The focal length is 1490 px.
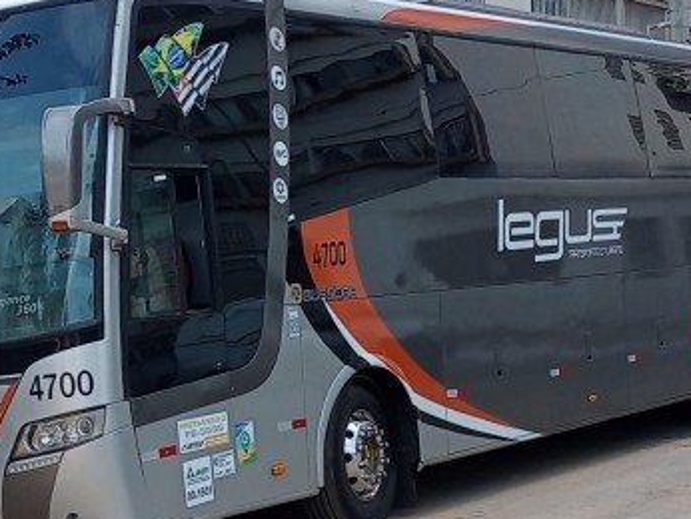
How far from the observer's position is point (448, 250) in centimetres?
1144

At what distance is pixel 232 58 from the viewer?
9.58 metres

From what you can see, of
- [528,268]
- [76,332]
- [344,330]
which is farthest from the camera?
[528,268]

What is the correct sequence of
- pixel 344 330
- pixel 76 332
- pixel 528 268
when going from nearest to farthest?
pixel 76 332 < pixel 344 330 < pixel 528 268

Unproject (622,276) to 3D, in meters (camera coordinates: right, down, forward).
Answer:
(2.49, 0.15, 13.55)

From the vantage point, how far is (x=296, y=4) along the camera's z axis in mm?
10242

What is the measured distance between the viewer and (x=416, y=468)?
11025mm

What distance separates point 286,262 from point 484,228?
2.50m

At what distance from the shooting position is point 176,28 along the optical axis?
9173 millimetres

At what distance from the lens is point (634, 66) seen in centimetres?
1435

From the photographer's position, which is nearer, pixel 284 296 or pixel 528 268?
pixel 284 296

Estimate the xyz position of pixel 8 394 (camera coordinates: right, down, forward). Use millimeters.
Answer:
(-1930, 773, 8482)

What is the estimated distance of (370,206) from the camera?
421 inches

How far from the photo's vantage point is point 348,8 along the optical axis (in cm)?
1079

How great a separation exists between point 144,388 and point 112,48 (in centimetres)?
200

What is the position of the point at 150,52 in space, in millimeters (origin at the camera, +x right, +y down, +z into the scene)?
(-1173, -1245, 8955)

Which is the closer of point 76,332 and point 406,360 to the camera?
point 76,332

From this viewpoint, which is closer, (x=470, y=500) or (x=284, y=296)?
(x=284, y=296)

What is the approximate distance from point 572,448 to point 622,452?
0.67 m

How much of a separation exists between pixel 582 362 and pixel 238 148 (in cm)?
457

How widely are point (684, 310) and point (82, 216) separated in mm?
7742

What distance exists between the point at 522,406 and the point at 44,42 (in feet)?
17.0

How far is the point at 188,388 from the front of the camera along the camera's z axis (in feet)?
29.5
